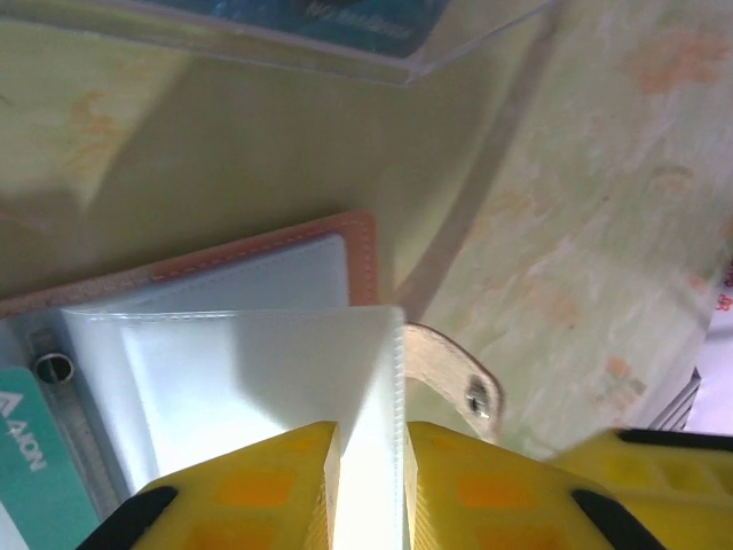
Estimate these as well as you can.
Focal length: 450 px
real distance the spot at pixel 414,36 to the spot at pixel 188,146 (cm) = 6
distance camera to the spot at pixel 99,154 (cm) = 8
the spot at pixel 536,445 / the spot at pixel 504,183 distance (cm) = 18
